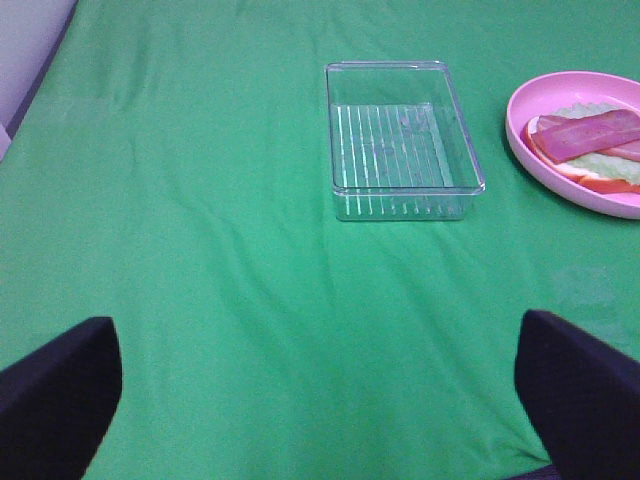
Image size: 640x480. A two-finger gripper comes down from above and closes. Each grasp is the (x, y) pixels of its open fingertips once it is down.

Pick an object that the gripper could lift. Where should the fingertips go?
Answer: [[427, 130], [474, 128]]

